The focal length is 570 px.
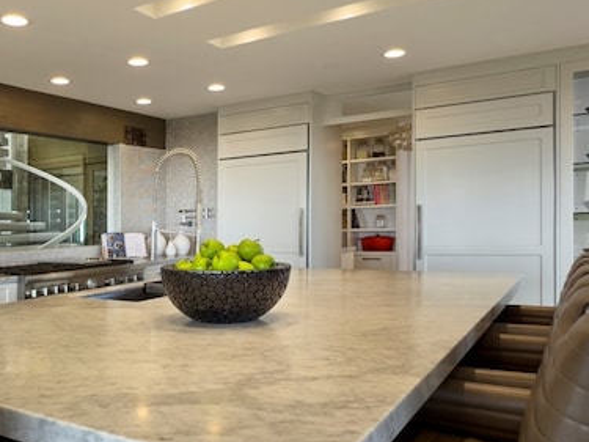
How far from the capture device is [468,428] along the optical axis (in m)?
1.54

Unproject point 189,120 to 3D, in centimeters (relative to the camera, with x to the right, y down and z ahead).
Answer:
(-107, -101, 579)

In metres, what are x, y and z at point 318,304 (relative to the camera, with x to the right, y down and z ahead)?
(0.08, 0.29, 1.98)

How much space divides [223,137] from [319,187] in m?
1.04

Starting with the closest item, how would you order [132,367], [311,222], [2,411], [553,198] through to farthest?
1. [2,411]
2. [132,367]
3. [553,198]
4. [311,222]

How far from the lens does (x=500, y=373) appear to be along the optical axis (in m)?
1.68

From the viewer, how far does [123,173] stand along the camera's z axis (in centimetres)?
528

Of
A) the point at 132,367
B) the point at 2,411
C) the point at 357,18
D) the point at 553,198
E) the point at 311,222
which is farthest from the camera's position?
the point at 311,222

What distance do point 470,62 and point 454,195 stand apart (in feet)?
3.04

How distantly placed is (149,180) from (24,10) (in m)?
2.85

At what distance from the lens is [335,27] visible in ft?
11.2

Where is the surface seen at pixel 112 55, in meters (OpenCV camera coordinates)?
(-1.18, -1.06, 3.67)

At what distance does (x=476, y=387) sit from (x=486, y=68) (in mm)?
3226

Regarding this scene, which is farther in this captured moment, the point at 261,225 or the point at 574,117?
the point at 261,225

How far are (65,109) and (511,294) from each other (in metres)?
3.85

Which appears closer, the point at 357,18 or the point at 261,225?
the point at 357,18

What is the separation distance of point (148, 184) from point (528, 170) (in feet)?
10.9

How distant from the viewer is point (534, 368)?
2110 mm

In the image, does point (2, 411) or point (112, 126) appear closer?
point (2, 411)

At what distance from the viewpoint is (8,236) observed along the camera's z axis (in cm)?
440

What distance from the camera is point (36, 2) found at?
2.76 m

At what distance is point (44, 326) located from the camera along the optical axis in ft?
4.88

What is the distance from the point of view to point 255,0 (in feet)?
9.60
